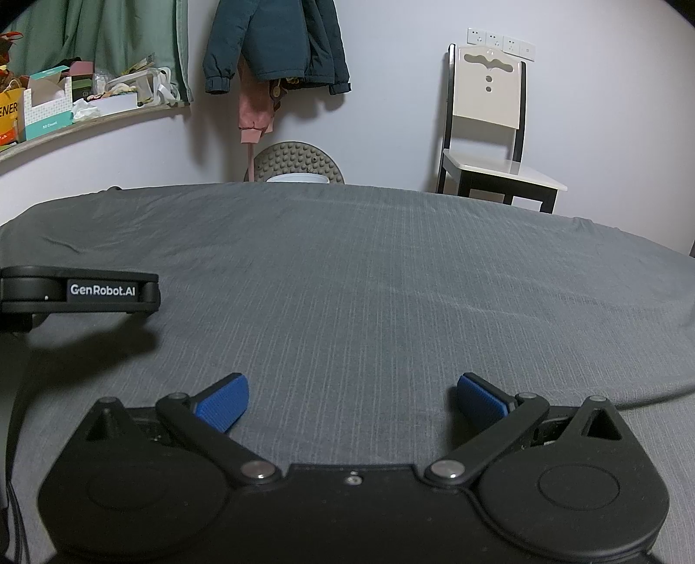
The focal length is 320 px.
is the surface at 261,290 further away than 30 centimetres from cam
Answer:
Nope
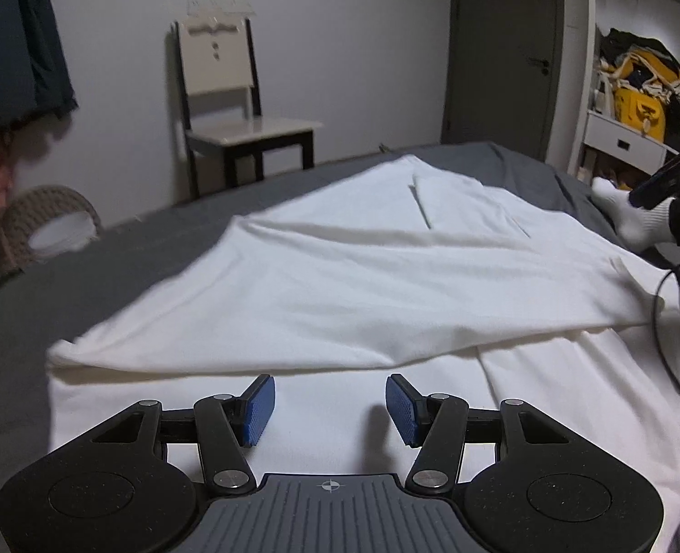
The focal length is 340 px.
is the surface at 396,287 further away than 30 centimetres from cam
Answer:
Nope
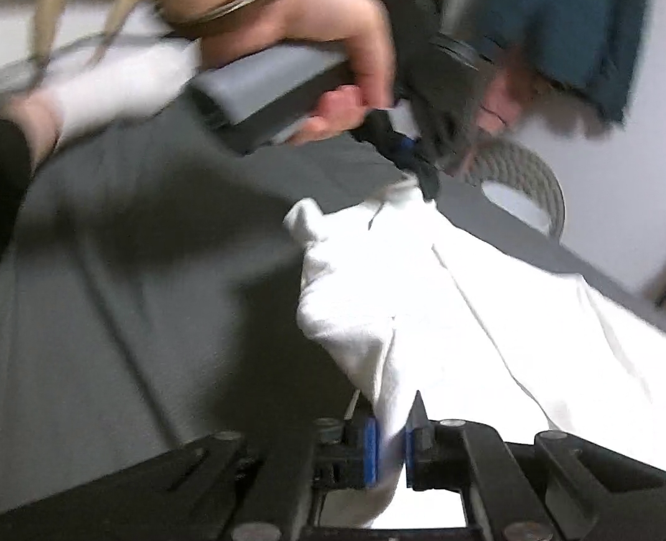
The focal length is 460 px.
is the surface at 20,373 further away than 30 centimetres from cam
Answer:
Nope
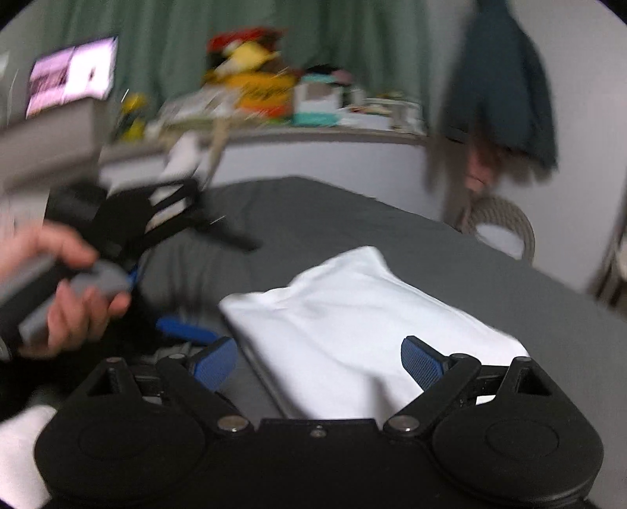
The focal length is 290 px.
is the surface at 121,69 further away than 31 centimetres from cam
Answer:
Yep
